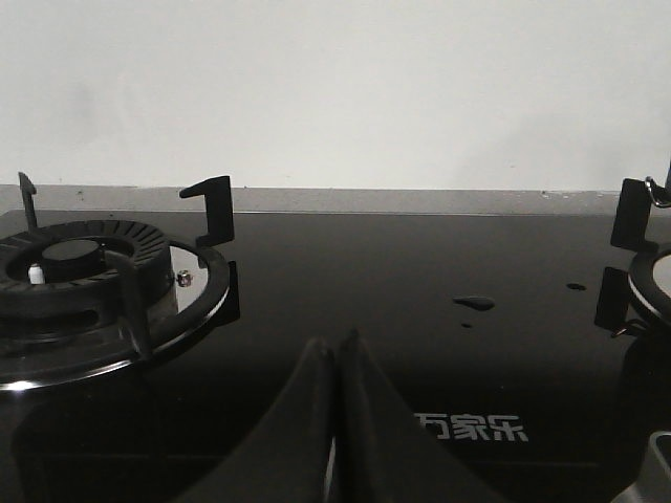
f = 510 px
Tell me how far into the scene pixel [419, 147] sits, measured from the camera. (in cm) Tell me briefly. Pixel [419, 147] has a depth from the camera of 54.5 cm.
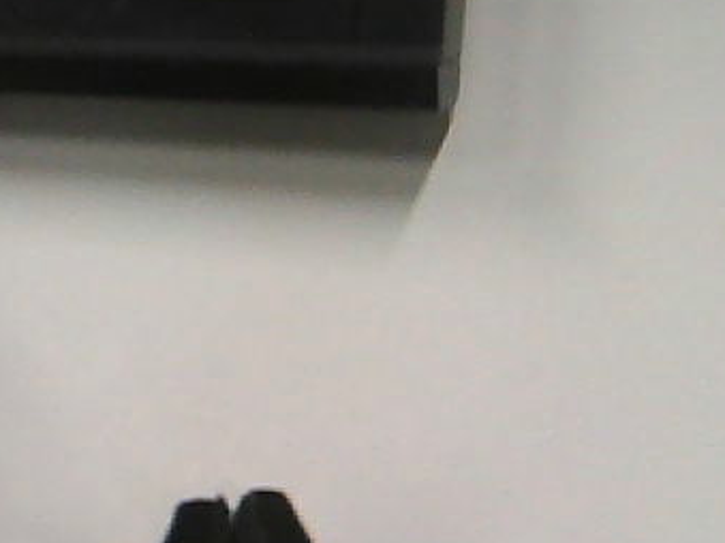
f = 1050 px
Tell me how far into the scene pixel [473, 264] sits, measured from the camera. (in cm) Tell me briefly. Pixel [473, 264] has a depth from the camera of 50.9 cm.
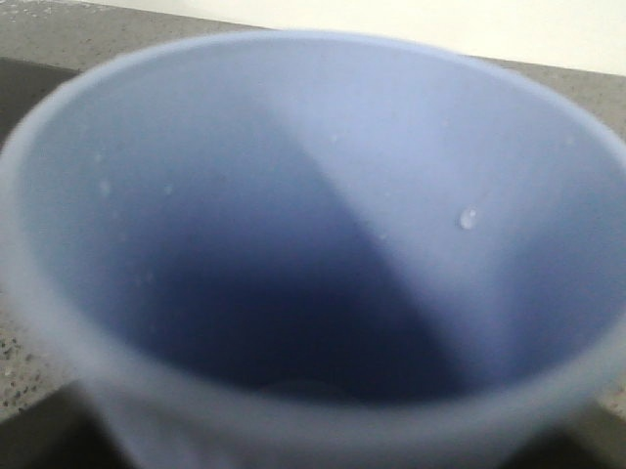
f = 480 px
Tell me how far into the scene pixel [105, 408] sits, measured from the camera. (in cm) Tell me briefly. Pixel [105, 408] has a depth from the camera of 6.5 cm.
